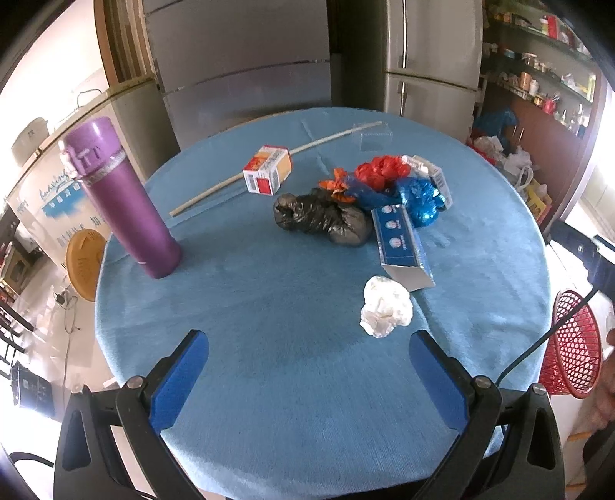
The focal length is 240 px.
depth of the spot at <224, 322>
approx. 0.241 meters
How much deeper does the spot at <426, 93> sit in the image than the spot at <206, 229>?
approx. 0.368 meters
What is the distance between the camera and the spot at <423, 248>?
approx. 0.282 meters
If I'm looking through this camera, how far away is the spot at <212, 261>?
approx. 0.292 meters
